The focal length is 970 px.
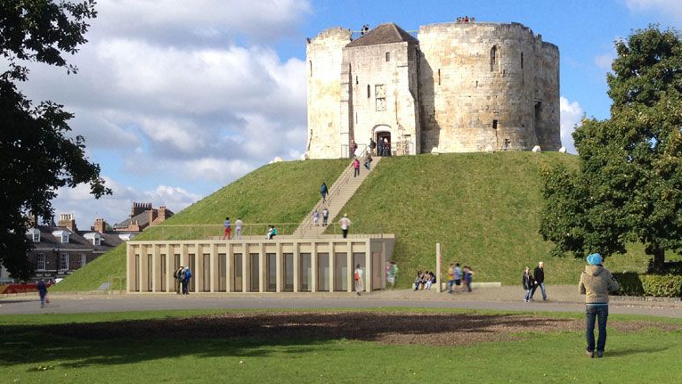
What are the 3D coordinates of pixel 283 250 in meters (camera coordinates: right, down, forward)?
(-3.26, 3.33, 55.20)

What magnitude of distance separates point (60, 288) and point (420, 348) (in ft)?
152

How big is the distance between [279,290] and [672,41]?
82.7 feet

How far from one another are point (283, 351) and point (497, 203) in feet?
154

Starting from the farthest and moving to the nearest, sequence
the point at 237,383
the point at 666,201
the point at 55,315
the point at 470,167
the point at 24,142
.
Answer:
the point at 470,167 > the point at 666,201 > the point at 55,315 > the point at 24,142 > the point at 237,383

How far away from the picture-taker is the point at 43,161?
75.6 feet

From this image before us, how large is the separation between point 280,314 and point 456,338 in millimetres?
11753

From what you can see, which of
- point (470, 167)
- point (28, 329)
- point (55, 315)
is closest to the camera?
point (28, 329)

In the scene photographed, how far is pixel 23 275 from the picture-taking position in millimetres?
24715

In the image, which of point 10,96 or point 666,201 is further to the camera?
point 666,201

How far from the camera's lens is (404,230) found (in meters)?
62.6

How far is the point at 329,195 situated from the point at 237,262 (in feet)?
46.8

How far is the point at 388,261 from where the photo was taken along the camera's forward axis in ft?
192

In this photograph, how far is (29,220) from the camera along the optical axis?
24.0 metres

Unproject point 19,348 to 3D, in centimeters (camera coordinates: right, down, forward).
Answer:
(-770, 375, 2325)

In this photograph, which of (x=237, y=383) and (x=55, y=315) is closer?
(x=237, y=383)

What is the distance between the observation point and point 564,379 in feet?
52.5

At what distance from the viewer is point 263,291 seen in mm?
55046

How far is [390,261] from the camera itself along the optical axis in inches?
2303

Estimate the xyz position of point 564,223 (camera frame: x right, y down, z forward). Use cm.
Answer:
(1076, 150, 4702)

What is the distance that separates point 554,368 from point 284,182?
195 ft

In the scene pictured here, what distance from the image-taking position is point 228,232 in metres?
58.4

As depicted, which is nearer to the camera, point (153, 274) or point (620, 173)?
point (620, 173)
